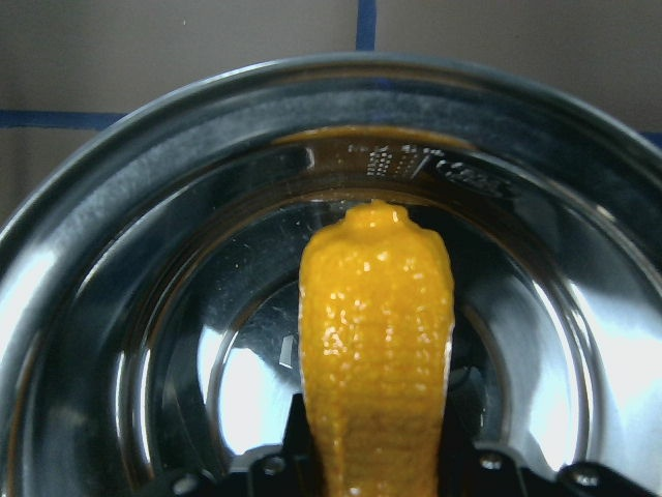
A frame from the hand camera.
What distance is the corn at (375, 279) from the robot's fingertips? 0.059 m.
